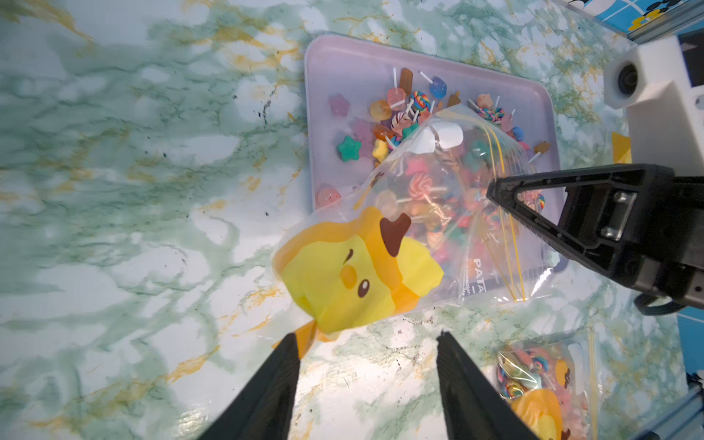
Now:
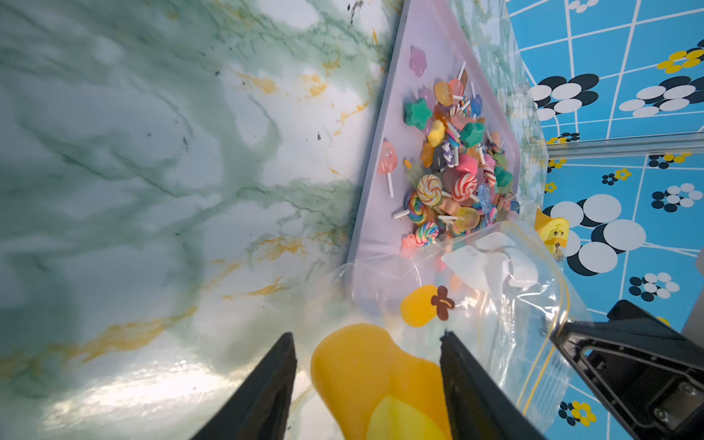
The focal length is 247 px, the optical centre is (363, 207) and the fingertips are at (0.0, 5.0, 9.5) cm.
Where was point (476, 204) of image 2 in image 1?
[445, 194]
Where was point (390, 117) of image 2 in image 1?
[325, 164]
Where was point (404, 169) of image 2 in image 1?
[355, 196]
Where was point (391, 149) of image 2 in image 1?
[331, 190]
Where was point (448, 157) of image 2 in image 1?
[393, 169]
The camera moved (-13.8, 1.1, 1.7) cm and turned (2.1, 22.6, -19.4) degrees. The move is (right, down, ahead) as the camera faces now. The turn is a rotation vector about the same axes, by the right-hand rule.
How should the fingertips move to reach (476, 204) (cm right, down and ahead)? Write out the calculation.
Match in image 1: (445, 194)
Lens distortion: small
Corrected for the turn = (445, 194) rotated by (-2.1, -22.6, 19.4) degrees = (345, 214)
Shift in x = 345 - 476 = -131 px
Pixels from centre = 345 - 363 = -18 px
Depth = (focal length · move right - pixels from centre · move ahead) / shift = (247 · (-13.8) - (-18) · 1.7) / (-131) = (-3408.6 - (-30.6)) / (-131) = -3378 / (-131) = 25.8 cm
Right of the camera ≈ 11.7 cm
Down from the camera ≈ -0.2 cm
From the fingertips = (right, down, depth) - fingertips = (11.7, -0.2, 25.8) - (0.0, 5.0, 9.5) = (11.7, -5.2, 16.3) cm
Between the fingers? no
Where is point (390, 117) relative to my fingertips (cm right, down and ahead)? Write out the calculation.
Match in image 1: (325, 164)
Lens distortion: small
Corrected for the turn = (325, 164) rotated by (-2.1, -22.6, 19.4) degrees = (234, 138)
Shift in x = 234 - 390 = -156 px
Pixels from centre = 234 - 363 = -129 px
Depth = (focal length · move right - pixels from centre · move ahead) / shift = (247 · (-13.8) - (-129) · 1.7) / (-156) = (-3408.6 - (-219.3)) / (-156) = -3189.3 / (-156) = 20.4 cm
Right of the camera ≈ 2.2 cm
Down from the camera ≈ -6.9 cm
From the fingertips = (right, down, depth) - fingertips = (2.2, -6.9, 20.4) - (0.0, 5.0, 9.5) = (2.2, -11.9, 10.9) cm
Between the fingers? no
